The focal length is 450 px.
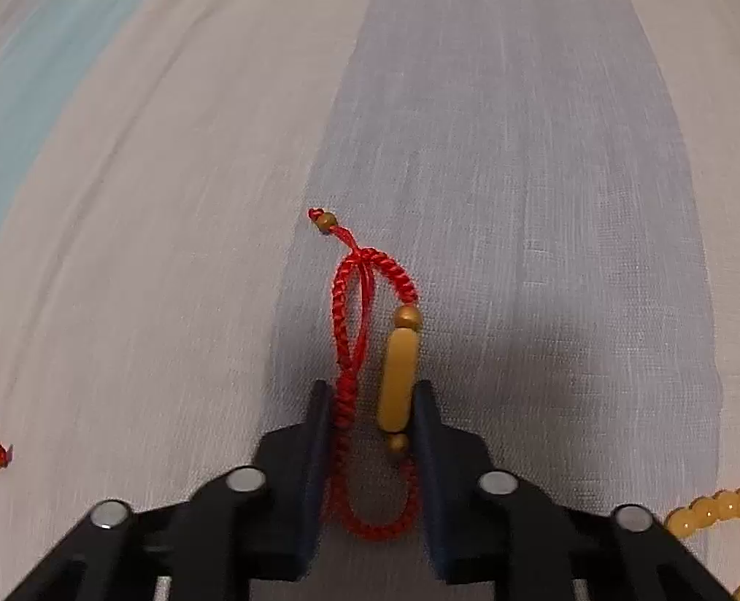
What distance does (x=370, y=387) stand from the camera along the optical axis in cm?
12.1

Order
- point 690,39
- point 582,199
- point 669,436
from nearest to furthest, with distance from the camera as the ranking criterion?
1. point 669,436
2. point 582,199
3. point 690,39

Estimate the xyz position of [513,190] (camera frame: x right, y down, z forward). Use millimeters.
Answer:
(47, -36, 140)

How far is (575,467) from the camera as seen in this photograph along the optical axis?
0.110 meters

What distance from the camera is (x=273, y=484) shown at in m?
0.078

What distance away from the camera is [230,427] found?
0.388 ft

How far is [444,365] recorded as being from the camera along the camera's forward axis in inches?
4.81

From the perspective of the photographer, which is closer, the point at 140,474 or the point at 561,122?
the point at 140,474

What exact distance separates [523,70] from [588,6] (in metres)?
0.080

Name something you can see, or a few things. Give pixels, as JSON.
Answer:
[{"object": "red cord bracelet", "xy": [358, 351]}]

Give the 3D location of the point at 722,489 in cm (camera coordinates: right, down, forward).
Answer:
(11.2, 6.1, 10.1)

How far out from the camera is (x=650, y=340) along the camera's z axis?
12.0 centimetres

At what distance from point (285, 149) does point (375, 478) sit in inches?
4.38

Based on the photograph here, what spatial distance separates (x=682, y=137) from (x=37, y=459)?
27.5 cm

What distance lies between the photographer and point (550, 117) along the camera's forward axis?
5.92 inches

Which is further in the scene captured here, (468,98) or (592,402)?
(468,98)

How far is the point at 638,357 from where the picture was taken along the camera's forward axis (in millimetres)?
119

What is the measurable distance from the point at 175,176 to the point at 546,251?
0.429 feet
